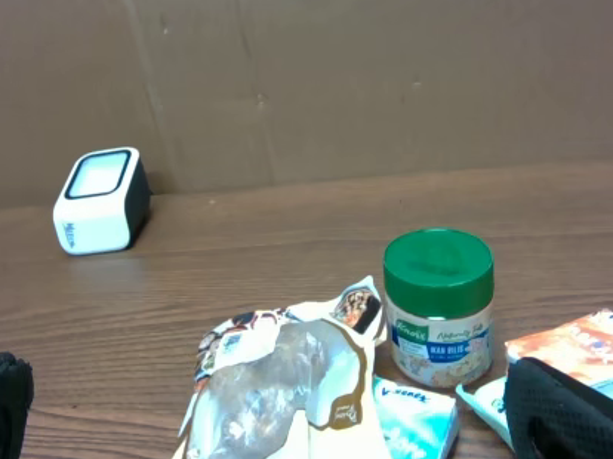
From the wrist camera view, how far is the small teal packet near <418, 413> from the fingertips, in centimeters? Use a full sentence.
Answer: Measured at the fingertips, my distance to the small teal packet near <418, 413> is 20.1 cm.
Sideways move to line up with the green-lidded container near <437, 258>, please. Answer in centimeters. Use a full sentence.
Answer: The left-right offset of the green-lidded container near <437, 258> with respect to the end effector is 9.7 cm right.
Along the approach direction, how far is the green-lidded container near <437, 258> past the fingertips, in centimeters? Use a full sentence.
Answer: Depth-wise, along the approach, the green-lidded container near <437, 258> lies in front of the fingers by 18.3 cm.
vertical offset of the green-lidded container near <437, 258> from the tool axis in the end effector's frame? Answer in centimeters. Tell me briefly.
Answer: Move 8.1 cm down.
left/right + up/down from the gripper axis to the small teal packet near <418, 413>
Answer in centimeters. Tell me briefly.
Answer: Move the gripper 7.7 cm right and 14.3 cm down.
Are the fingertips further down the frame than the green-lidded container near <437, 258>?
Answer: Yes.
